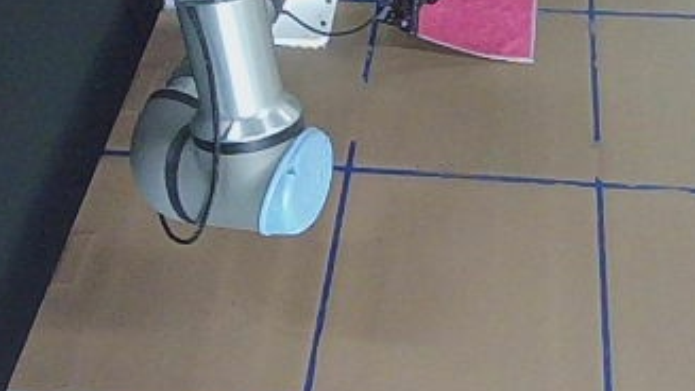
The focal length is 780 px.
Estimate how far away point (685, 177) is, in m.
1.243
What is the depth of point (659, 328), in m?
1.093
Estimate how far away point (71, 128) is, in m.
1.361
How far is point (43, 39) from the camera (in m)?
1.235
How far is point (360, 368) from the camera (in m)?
1.059
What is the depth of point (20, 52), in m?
1.167
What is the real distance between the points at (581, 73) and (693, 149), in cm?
24.0
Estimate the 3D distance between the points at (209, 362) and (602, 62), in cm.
82.4
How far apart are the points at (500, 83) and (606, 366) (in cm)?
53.6
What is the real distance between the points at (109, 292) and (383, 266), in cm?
39.2
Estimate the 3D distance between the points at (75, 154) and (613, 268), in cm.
94.2
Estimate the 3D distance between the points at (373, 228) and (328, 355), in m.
0.212
